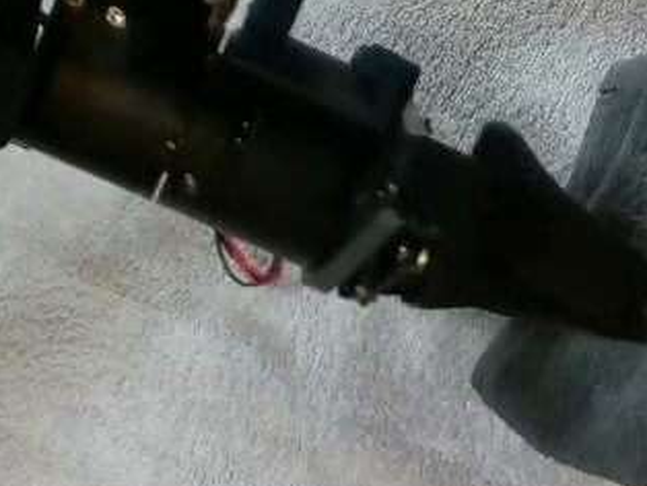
Where along the depth axis is the spot at [174, 404], counting from the camera? (in cm) Leave out the unit. 50.7
Compute the depth of the spot at [444, 139] in camera coordinates. (in cm) Leave out the unit. 48.2
Who is nearer to the camera, the spot at [604, 377] or the spot at [429, 77]? spot at [604, 377]
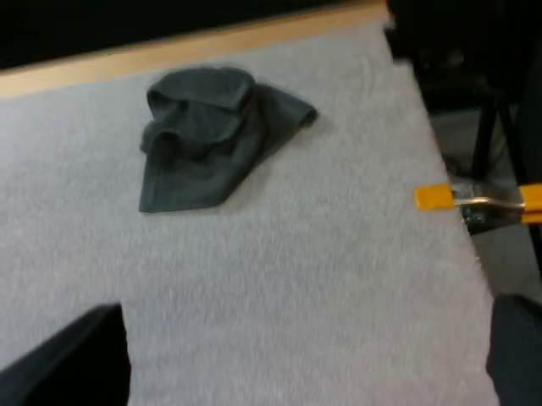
Where along the depth axis is the spot at [412, 226], counting from the camera? (in cm) Leave out the unit. 49.9
Compute the depth of the spot at [130, 192] in camera coordinates. (in cm) Leave out the unit. 57.8
Who is nearer to the camera, the spot at [201, 104] or the spot at [506, 381]? spot at [506, 381]
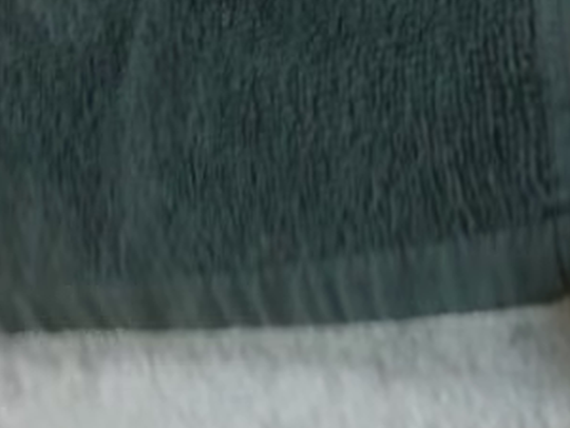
Where along the depth axis is the spot at [97, 185], counting from the camera? (in cm) Leave out the unit. 26.9
Compute the depth of the spot at [289, 69] in camera coordinates. (in cm) Leave out the unit. 23.2
Who is nearer to the camera, the spot at [474, 345] or the spot at [52, 33]? spot at [474, 345]
